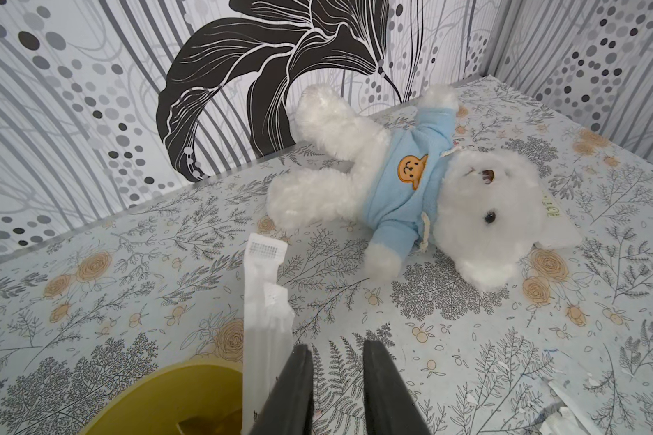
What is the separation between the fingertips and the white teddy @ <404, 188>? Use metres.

0.233

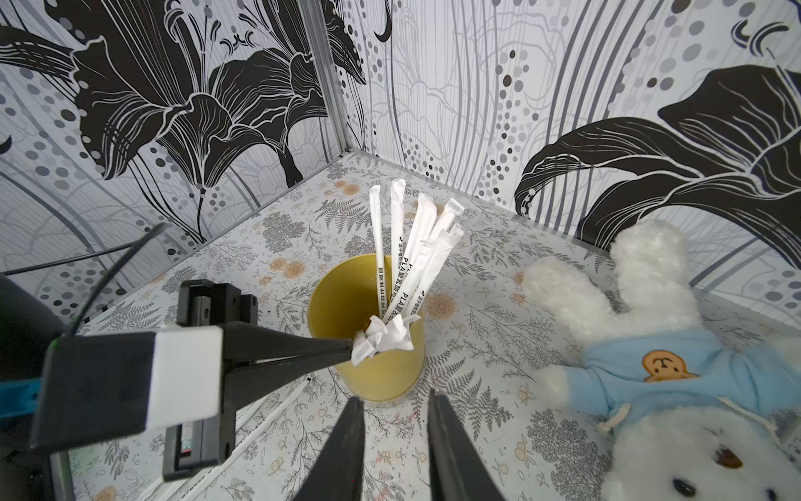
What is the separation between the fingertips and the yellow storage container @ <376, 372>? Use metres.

0.182

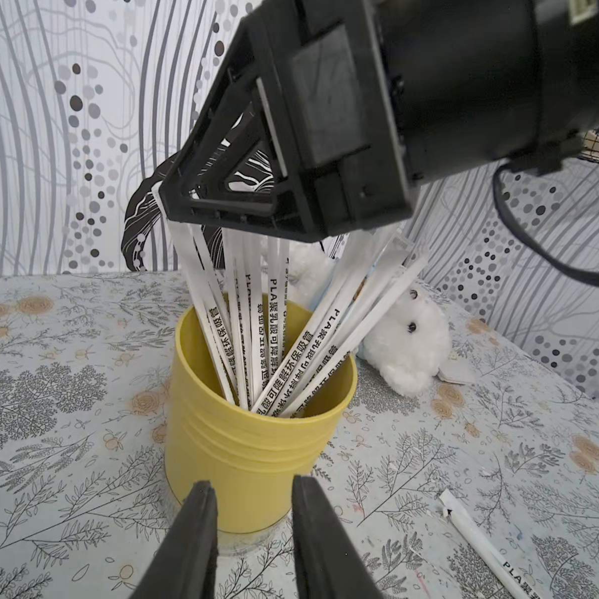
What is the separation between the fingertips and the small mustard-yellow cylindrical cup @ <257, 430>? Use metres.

0.073

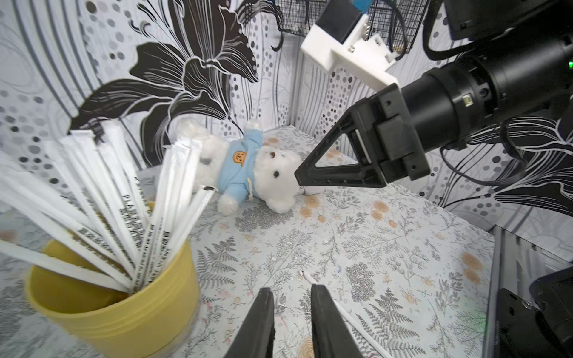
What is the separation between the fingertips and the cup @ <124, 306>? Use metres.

0.149

